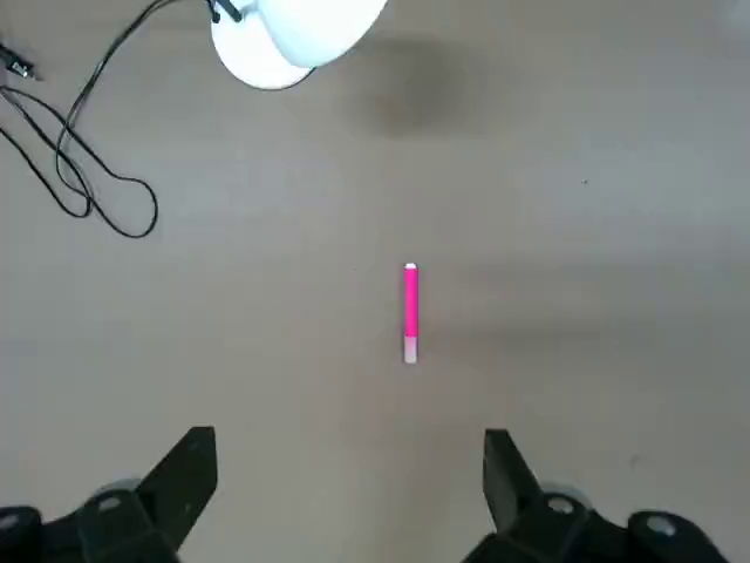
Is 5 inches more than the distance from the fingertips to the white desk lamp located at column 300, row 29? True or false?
False.
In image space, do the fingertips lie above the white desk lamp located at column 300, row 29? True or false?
False.
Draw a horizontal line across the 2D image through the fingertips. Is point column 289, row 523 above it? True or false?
False.
